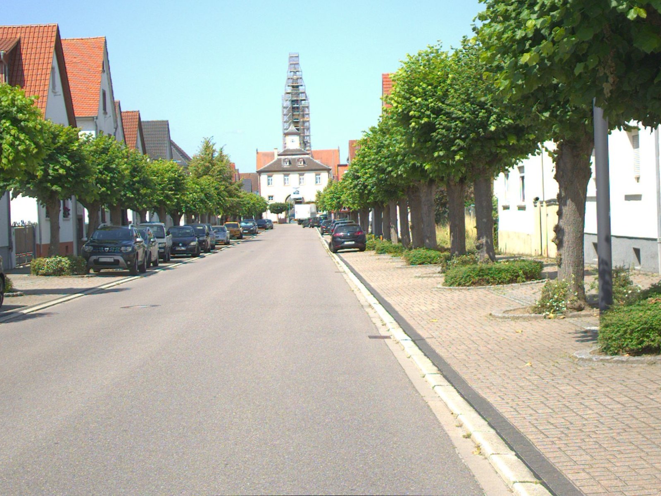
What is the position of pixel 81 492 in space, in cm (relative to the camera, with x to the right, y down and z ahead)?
(-141, 138, 802)

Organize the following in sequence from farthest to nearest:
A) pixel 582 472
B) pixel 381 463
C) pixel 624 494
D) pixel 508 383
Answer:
pixel 508 383, pixel 381 463, pixel 582 472, pixel 624 494

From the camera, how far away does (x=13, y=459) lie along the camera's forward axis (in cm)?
909

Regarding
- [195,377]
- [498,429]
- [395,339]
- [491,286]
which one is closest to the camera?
[498,429]

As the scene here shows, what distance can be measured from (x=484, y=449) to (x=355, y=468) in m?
1.23

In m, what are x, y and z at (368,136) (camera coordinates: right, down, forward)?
(1.40, -4.14, 52.87)

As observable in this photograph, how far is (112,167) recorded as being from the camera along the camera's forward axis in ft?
164

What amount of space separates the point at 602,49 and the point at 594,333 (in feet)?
13.7

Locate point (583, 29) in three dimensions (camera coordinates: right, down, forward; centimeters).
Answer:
(247, -213, 1387)

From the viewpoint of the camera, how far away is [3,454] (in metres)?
9.30

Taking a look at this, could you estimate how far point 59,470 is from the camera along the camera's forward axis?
8671mm

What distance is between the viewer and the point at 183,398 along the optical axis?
40.0 feet

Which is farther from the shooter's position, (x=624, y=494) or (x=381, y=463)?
(x=381, y=463)

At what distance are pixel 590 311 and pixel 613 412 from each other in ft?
31.8

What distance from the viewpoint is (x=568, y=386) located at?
12.3m

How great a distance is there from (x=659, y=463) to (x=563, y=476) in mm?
684

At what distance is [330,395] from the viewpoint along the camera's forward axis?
40.5 feet

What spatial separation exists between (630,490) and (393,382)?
578cm

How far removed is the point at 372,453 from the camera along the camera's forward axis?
926 cm

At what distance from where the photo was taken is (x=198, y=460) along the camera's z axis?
905 centimetres

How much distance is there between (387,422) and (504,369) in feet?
11.4

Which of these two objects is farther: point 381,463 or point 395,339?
point 395,339

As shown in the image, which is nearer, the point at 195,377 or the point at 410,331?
the point at 195,377
